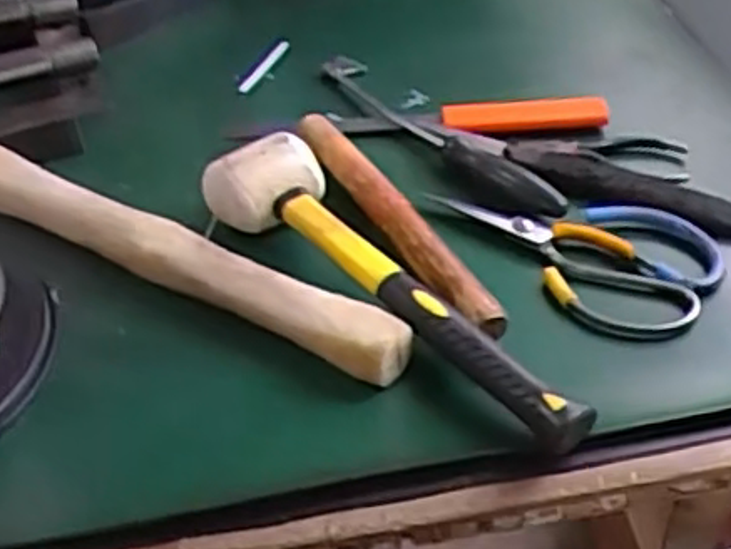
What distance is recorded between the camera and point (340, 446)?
509mm

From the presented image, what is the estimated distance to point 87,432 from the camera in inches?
20.75

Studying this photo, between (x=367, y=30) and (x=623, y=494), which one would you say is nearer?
(x=623, y=494)

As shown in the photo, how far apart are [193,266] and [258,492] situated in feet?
0.497

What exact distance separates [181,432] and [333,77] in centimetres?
36.0

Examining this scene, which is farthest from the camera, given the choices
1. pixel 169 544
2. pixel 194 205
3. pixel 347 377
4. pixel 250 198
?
pixel 194 205

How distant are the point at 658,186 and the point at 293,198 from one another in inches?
9.69

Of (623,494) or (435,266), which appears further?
(435,266)

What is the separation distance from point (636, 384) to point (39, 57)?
48.3 centimetres

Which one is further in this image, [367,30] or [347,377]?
[367,30]

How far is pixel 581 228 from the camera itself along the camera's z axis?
629 mm

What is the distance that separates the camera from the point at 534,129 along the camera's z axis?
0.723 metres

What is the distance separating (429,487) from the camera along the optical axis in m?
0.488

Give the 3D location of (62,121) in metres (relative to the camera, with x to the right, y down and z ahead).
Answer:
(-0.209, -0.106, 0.713)

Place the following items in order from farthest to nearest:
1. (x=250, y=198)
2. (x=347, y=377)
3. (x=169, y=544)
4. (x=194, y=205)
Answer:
(x=194, y=205), (x=250, y=198), (x=347, y=377), (x=169, y=544)

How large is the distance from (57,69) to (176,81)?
0.107 metres

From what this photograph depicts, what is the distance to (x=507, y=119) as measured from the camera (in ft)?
2.417

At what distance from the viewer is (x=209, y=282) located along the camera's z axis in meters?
0.577

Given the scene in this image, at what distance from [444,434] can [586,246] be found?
7.17 inches

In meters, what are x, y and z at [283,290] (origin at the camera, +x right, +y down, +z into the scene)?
(-0.045, 0.009, 0.557)

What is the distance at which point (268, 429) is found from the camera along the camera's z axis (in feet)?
1.721

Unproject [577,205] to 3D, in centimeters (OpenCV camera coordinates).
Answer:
(14.0, -4.6, 64.7)

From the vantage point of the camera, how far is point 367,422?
520 millimetres
